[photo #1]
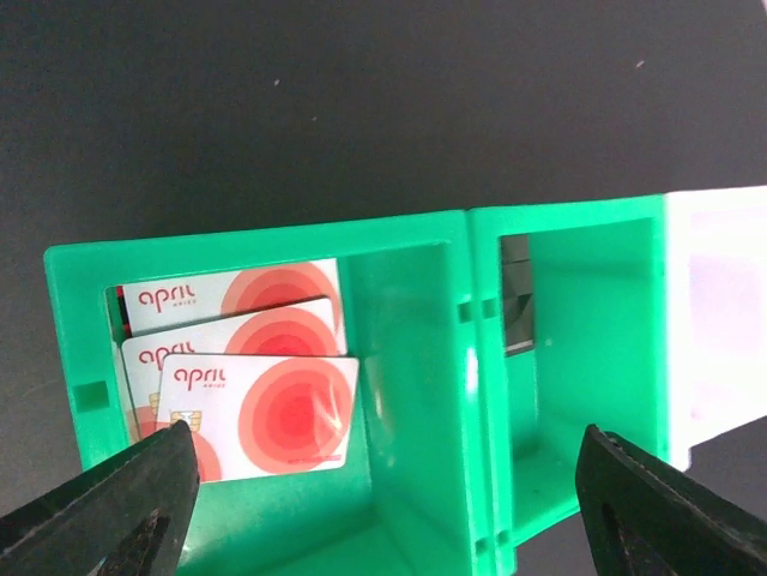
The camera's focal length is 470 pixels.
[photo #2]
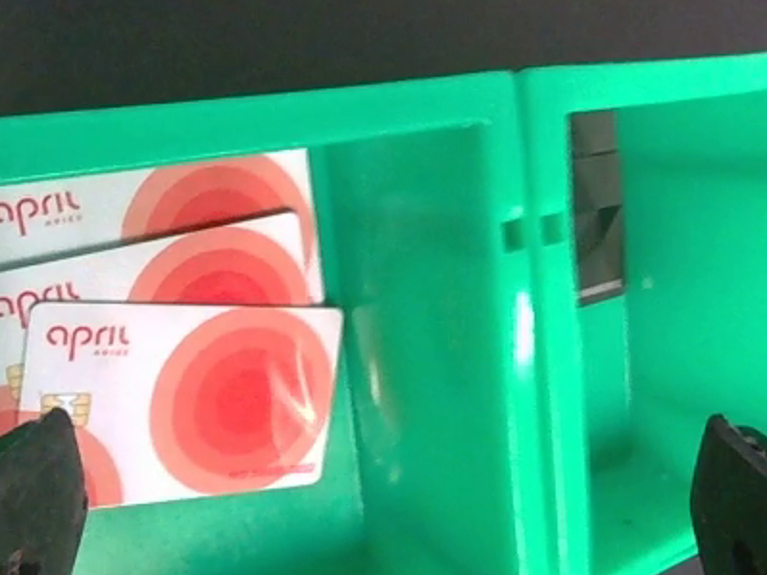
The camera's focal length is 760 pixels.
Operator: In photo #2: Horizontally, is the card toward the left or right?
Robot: left
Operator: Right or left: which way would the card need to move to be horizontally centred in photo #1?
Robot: right
